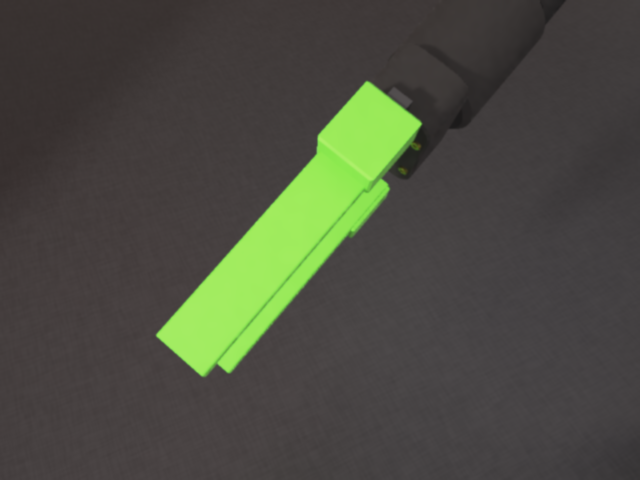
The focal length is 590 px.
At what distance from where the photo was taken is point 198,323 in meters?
0.215

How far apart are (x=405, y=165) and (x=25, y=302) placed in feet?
1.557

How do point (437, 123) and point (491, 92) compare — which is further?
point (491, 92)

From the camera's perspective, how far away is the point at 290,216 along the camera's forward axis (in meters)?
0.225

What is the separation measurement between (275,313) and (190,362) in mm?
81

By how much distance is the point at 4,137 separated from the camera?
75.3cm

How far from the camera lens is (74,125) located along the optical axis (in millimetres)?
774

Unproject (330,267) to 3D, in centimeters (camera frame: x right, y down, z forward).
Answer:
(1.2, 3.0, 64.5)

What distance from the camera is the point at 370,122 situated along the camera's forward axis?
0.726 ft

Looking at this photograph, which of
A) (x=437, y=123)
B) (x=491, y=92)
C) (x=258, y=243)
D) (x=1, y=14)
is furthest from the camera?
(x=1, y=14)

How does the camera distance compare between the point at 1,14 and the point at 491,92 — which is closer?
the point at 491,92

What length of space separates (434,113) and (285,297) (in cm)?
11.4

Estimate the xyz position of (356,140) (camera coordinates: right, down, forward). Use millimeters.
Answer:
(14, -37, 220)

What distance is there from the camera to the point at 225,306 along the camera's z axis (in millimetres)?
217

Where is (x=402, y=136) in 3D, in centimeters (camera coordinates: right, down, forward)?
(3.1, -3.9, 22.1)

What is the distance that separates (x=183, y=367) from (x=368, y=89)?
409 millimetres

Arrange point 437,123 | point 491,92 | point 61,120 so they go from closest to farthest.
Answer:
1. point 437,123
2. point 491,92
3. point 61,120

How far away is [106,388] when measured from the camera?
0.544 metres

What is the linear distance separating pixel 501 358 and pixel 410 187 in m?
0.244

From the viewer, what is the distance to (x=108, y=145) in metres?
0.753

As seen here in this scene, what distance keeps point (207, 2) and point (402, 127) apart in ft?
2.867

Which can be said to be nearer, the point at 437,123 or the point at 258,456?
the point at 437,123

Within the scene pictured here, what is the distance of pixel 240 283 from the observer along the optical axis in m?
0.219
